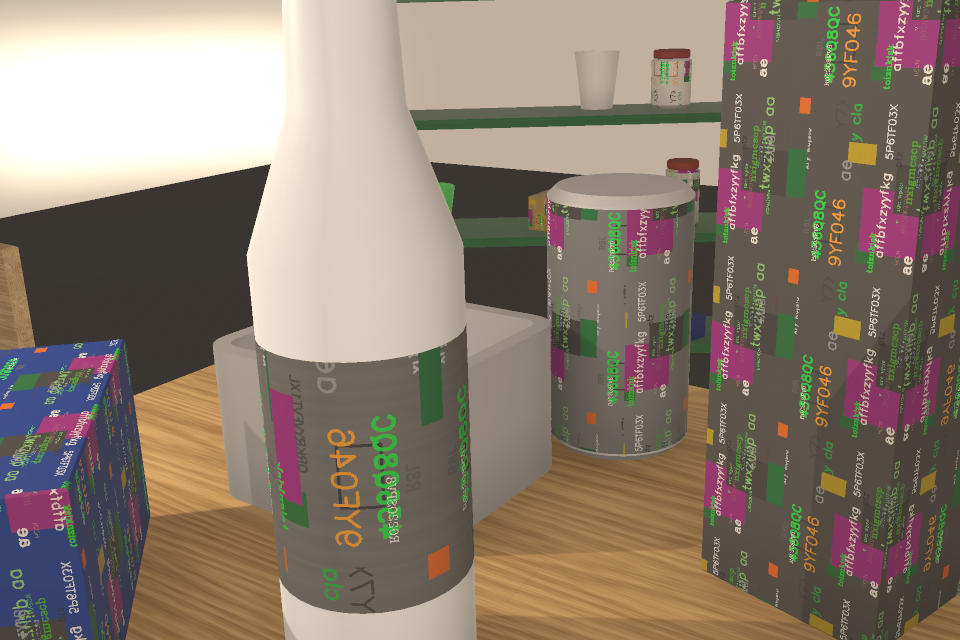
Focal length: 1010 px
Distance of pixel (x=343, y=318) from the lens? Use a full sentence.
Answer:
The estimated depth of pixel (x=343, y=318) from the camera is 10.1 in.
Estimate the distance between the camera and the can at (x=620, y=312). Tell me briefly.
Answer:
The can at (x=620, y=312) sits 17.2 in from the camera.
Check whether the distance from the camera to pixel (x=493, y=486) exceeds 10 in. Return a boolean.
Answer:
true
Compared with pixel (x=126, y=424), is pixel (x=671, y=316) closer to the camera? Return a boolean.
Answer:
false
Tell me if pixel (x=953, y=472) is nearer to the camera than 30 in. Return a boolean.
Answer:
true
